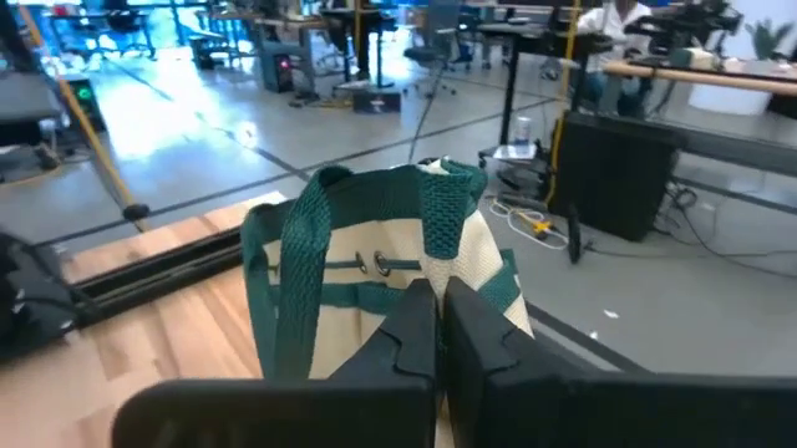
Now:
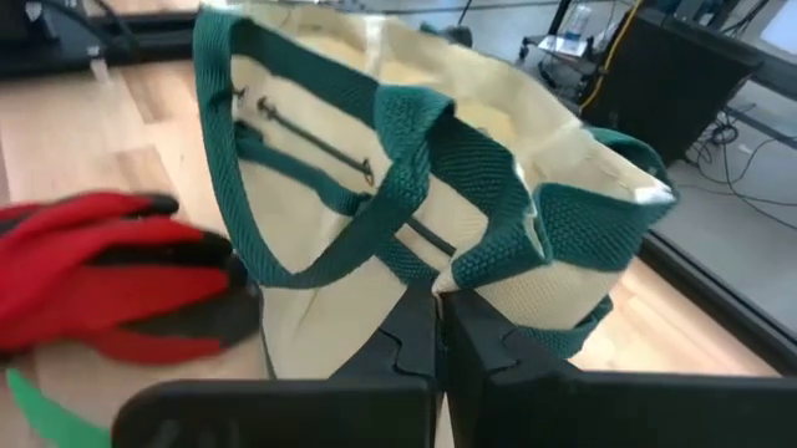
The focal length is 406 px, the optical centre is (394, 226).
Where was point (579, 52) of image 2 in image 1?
[531, 155]
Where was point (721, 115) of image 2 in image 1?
[670, 185]
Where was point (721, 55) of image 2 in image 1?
[647, 139]
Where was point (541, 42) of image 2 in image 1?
[494, 153]
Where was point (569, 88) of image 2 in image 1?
[531, 188]
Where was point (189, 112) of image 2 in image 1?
[147, 358]
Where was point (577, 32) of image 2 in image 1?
[524, 138]
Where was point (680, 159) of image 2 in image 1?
[651, 231]
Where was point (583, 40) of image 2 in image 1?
[531, 143]
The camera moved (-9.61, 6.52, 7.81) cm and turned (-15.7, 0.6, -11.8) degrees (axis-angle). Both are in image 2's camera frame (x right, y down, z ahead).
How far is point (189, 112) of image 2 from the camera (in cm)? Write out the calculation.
In image 1: (147, 358)
Lens distortion: small
Corrected for the turn = (147, 358) rotated by (15.7, -0.6, 11.8) degrees = (139, 192)
Parallax in y = 192 − 112 = 80 px
Pixels from centre = 192 − 226 = -34 px
Depth = (focal length × move down − pixels from centre × move ahead) / parallax = (406 × 6.52 − (-34) × 7.81) / 80 = (2647.12 − (-265.54)) / 80 = 2912.66 / 80 = 36.4 cm
